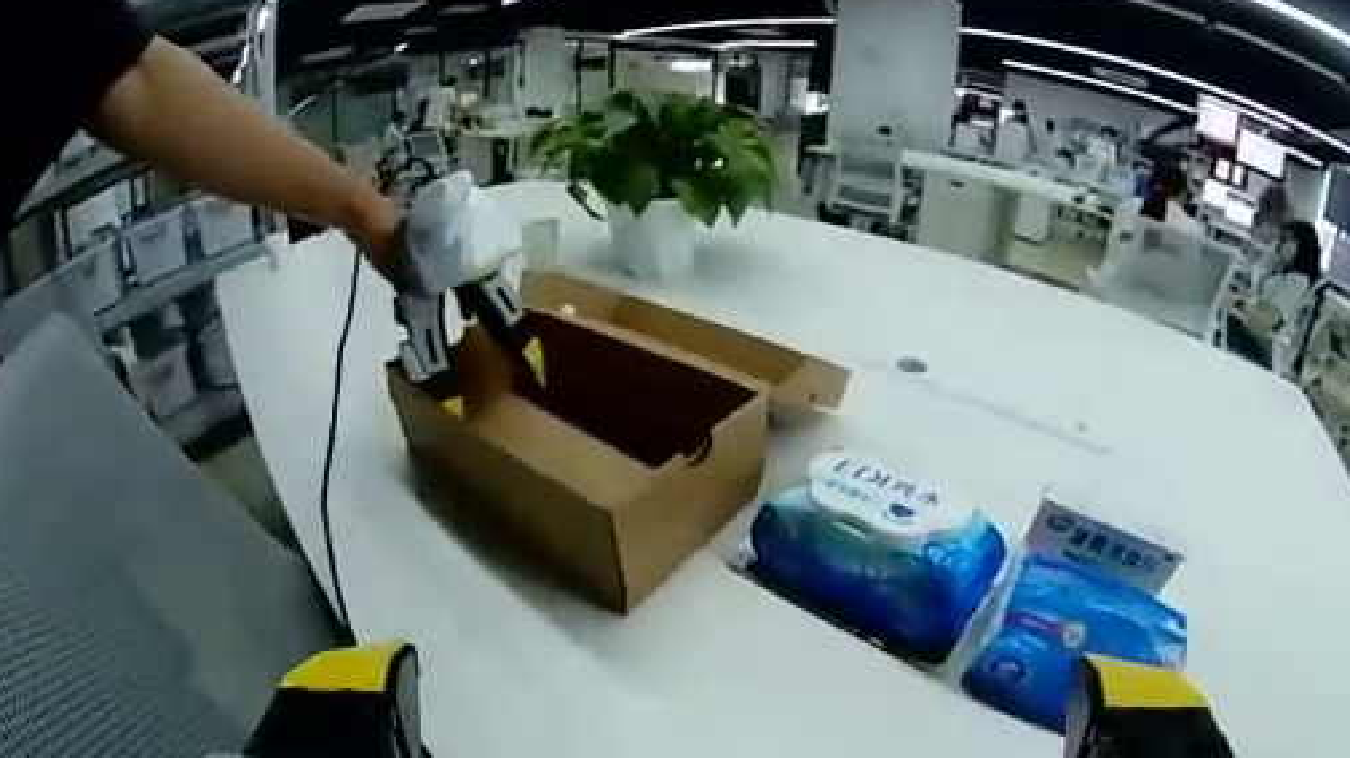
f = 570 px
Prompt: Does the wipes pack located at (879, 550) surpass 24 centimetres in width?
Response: Nope

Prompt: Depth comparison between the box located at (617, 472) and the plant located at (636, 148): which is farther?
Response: plant

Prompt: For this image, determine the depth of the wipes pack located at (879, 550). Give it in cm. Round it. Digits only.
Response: 31

